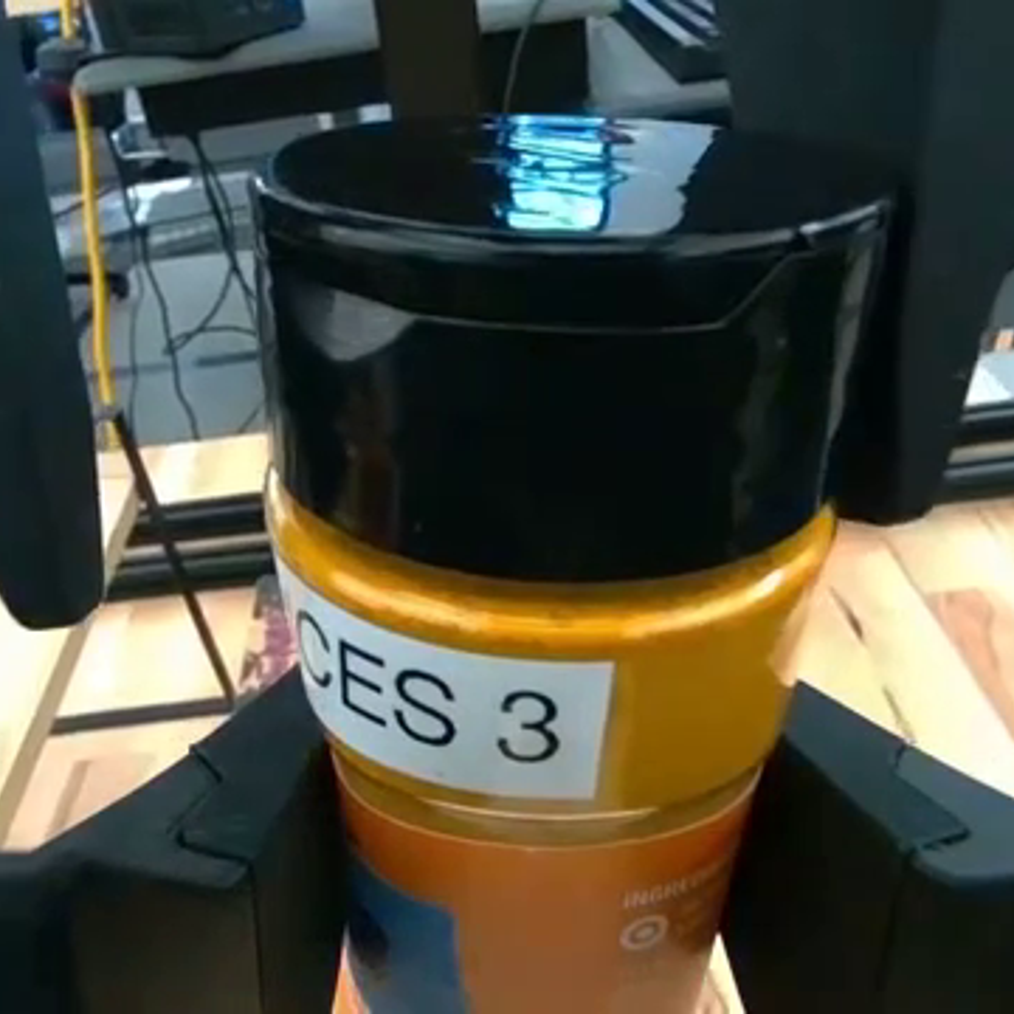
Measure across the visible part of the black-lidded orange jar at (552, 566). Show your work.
True span ≈ 3.7 cm
Opposite edges: (280, 566), (821, 566)
Span in the image = 821 − 280 = 541 px
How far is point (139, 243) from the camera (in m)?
2.179
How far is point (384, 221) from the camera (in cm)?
5.0
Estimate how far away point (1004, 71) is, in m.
0.061
